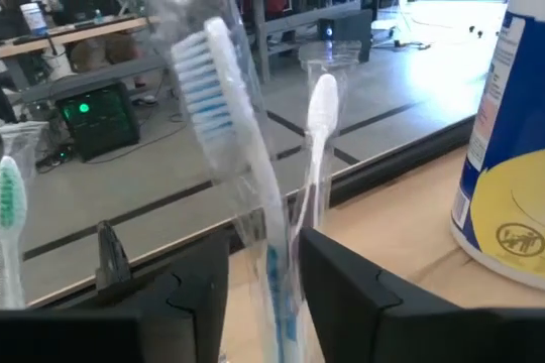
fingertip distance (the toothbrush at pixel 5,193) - 10.3 cm
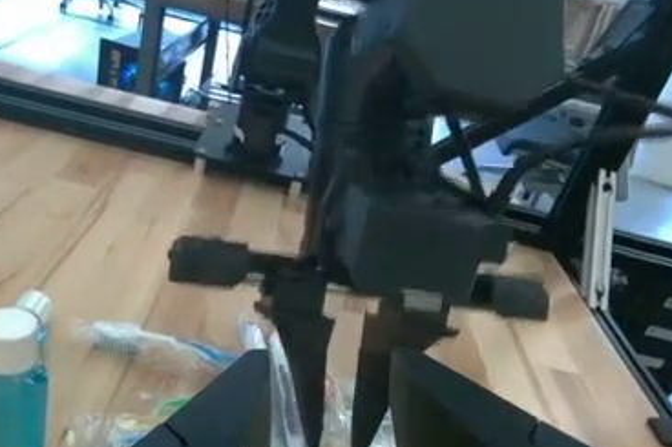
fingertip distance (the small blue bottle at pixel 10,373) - 19.4 cm
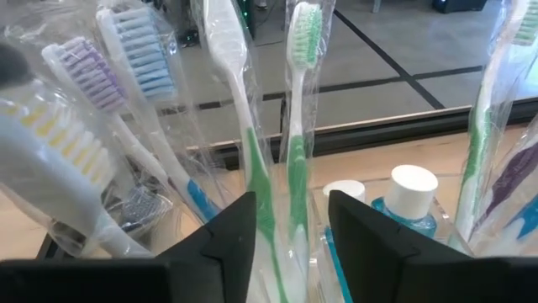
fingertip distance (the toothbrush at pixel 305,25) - 8.1 cm
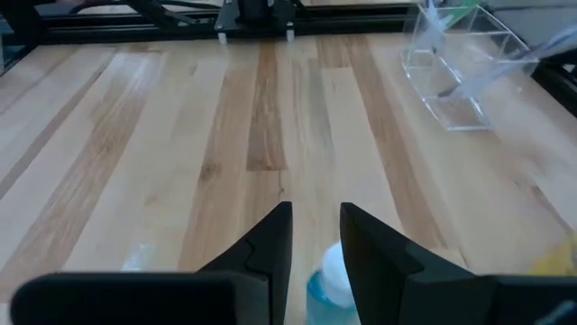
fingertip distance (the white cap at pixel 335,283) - 3.5 cm
